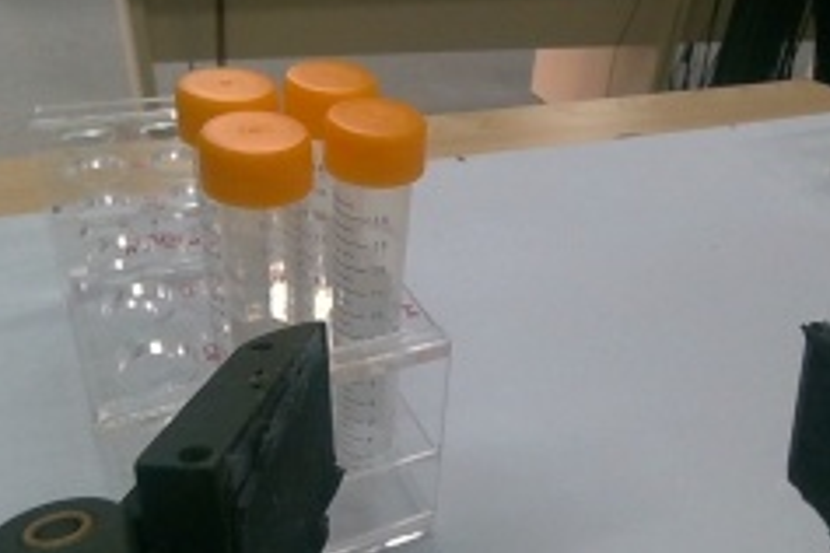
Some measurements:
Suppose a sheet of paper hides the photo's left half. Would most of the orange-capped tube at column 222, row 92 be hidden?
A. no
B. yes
B.
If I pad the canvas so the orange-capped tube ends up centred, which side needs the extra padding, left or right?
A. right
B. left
B.
